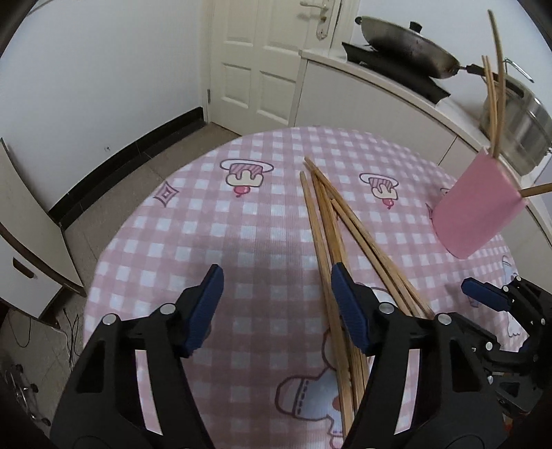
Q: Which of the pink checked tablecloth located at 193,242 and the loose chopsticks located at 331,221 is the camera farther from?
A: The loose chopsticks.
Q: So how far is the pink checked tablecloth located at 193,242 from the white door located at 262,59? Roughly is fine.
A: 116 cm.
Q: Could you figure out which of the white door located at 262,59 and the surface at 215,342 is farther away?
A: The white door located at 262,59.
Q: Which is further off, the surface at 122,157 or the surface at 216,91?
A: The surface at 216,91.
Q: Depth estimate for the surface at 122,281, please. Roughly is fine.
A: 12 cm.
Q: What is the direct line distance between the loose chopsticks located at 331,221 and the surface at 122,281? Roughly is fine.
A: 18 cm.
